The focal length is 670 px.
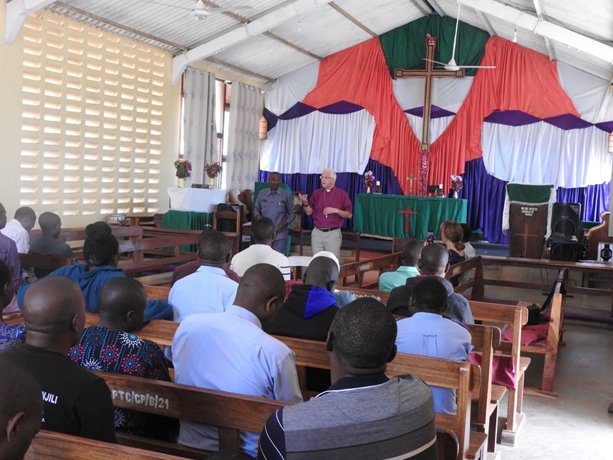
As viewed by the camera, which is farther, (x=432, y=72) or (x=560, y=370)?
(x=432, y=72)

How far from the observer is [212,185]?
10.6m

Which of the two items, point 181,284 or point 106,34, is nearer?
point 181,284

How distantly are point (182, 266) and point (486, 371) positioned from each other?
195cm

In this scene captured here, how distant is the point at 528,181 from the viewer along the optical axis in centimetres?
1172

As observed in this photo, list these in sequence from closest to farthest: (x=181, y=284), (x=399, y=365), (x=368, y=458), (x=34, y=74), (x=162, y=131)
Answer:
(x=368, y=458) < (x=399, y=365) < (x=181, y=284) < (x=34, y=74) < (x=162, y=131)

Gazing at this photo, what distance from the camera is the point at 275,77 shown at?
43.6 ft

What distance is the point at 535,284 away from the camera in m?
7.01

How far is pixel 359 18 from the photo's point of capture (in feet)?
38.1

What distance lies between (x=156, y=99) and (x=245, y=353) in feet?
29.6

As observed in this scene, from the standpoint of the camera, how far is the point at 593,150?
36.8ft

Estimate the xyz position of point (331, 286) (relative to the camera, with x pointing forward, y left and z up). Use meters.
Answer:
(3.28, -0.12, -0.27)

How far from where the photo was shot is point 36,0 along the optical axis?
7.58 metres

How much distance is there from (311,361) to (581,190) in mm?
10030

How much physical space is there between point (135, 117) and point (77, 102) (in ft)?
3.92

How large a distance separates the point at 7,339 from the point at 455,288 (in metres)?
4.02

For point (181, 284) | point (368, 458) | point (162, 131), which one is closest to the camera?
point (368, 458)

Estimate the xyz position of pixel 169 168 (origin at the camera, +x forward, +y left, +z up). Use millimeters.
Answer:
(10936, 2232, 1008)

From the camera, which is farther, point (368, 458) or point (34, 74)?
point (34, 74)

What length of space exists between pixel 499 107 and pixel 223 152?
4996 millimetres

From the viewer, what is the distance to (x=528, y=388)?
479 centimetres

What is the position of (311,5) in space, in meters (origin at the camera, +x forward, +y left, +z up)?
(9.65, -0.08, 3.22)

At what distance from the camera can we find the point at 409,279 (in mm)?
3748
